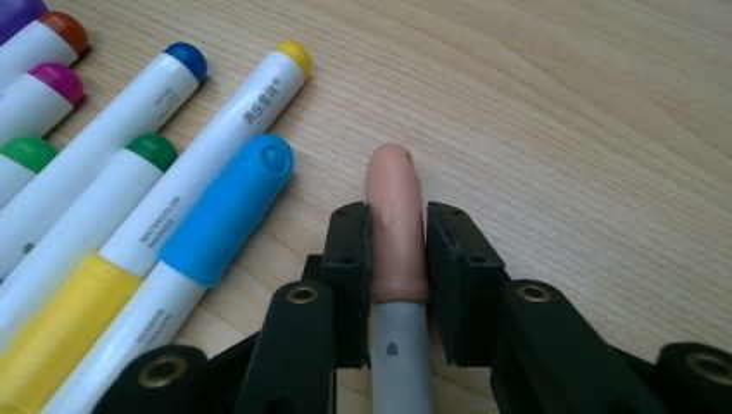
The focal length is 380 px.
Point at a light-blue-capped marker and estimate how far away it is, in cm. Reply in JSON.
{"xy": [199, 250], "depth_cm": 9.9}
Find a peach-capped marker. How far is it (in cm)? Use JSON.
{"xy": [399, 288], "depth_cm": 8.2}
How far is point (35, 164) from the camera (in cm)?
11.2
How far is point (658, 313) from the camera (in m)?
0.108
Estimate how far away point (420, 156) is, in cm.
12.7
